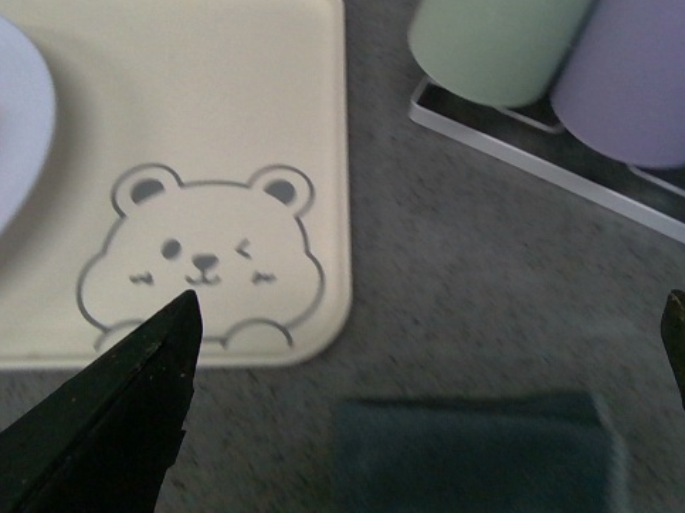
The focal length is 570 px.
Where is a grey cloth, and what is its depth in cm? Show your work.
Location: (541, 452)
Edge pixels: (333, 452), (623, 452)
Size in the image = 623 - 333 = 290 px
Actual size: about 11.8 cm
Distance = focal length * actual size / size in the image = 570 * 11.8 / 290 = 23.2 cm
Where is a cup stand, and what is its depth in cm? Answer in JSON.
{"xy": [671, 201], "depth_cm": 31.8}
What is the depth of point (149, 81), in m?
0.351
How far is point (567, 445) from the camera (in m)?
0.229
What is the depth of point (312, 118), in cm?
34.4
